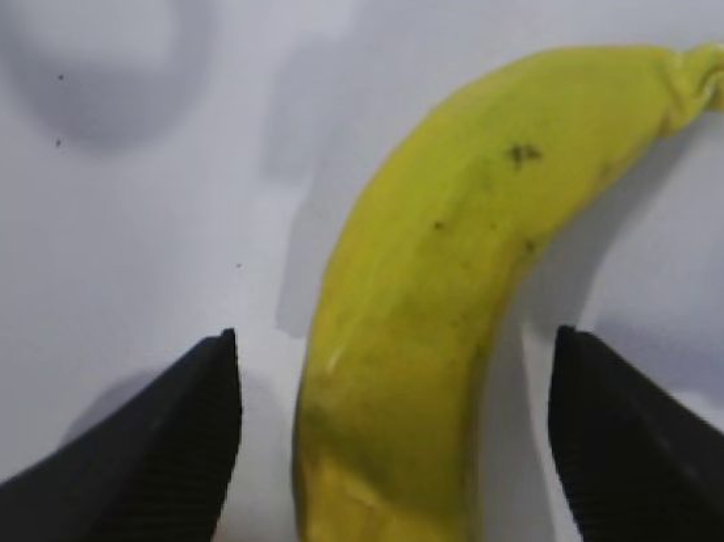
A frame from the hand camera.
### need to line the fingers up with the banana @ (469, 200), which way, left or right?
right

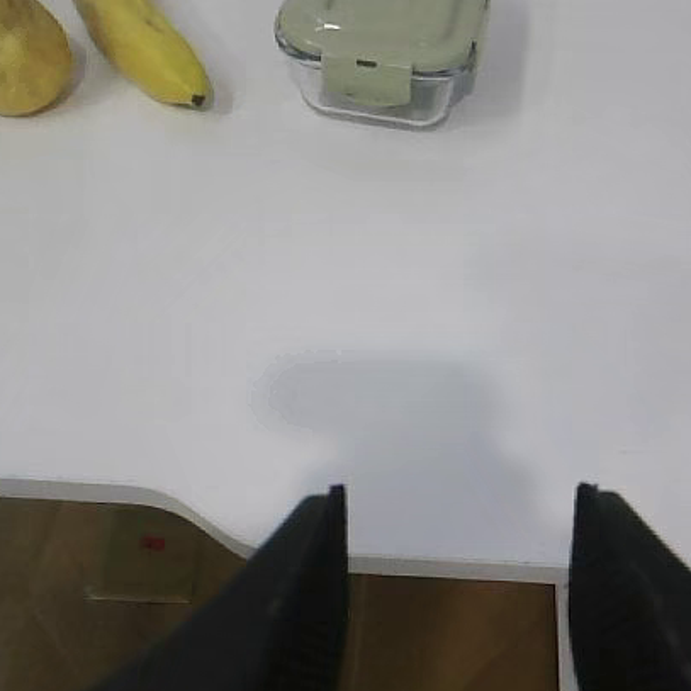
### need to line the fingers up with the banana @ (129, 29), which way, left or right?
left

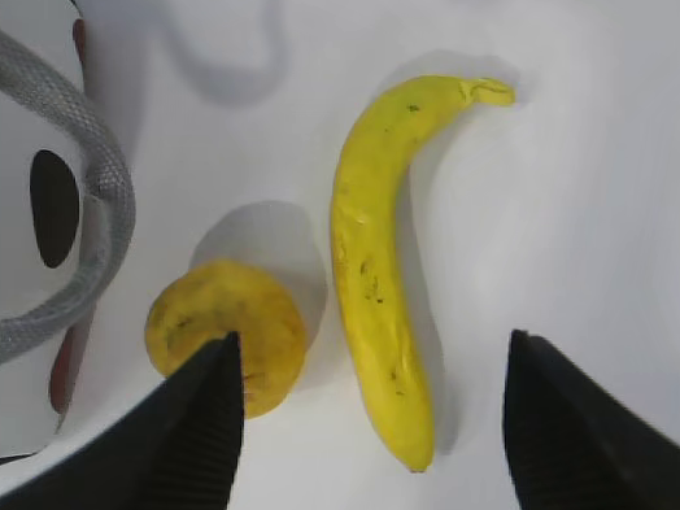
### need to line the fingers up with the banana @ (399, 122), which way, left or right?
right

